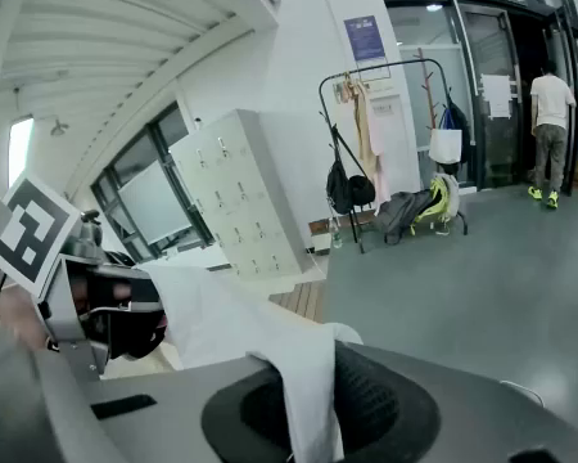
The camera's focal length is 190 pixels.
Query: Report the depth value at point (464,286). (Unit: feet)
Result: 3.3ft
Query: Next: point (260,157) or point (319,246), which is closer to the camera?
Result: point (260,157)
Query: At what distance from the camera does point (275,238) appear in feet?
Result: 7.4ft
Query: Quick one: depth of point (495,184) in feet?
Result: 5.9ft
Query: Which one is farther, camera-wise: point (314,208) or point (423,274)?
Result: point (314,208)
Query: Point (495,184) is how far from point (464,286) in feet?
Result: 7.0ft
